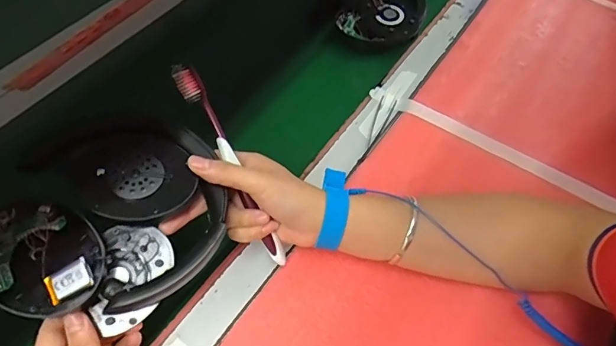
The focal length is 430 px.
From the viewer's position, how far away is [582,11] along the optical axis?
57.9cm

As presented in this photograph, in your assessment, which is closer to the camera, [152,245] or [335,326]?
[152,245]

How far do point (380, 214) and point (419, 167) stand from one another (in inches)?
4.94

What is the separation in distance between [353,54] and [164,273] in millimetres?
359

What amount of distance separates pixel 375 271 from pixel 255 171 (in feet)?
0.478

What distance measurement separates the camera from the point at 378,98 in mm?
513

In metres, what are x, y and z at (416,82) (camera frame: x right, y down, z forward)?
(0.132, -0.110, 0.529)

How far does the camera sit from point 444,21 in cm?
59.3

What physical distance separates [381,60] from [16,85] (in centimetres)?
43.5

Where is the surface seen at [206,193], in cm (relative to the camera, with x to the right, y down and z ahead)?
(-8.2, 1.6, 35.0)

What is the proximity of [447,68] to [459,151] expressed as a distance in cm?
13.2

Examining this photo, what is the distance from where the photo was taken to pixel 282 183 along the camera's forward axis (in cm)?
34.4

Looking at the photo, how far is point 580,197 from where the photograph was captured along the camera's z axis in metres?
0.441

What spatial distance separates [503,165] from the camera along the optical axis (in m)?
0.465

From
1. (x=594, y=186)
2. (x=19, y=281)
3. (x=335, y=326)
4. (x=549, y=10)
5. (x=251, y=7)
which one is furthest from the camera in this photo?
(x=251, y=7)

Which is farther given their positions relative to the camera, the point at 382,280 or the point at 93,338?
the point at 382,280

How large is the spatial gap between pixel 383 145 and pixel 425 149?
0.045m

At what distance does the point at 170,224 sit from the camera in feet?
1.118

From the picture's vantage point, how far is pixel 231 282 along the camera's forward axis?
1.281 ft

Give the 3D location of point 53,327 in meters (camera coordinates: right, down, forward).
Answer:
(-0.179, 0.109, 0.306)

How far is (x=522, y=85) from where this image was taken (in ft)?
1.716

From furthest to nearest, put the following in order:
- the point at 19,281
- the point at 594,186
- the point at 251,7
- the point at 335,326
the point at 251,7
the point at 594,186
the point at 335,326
the point at 19,281

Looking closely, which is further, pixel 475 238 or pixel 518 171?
pixel 518 171
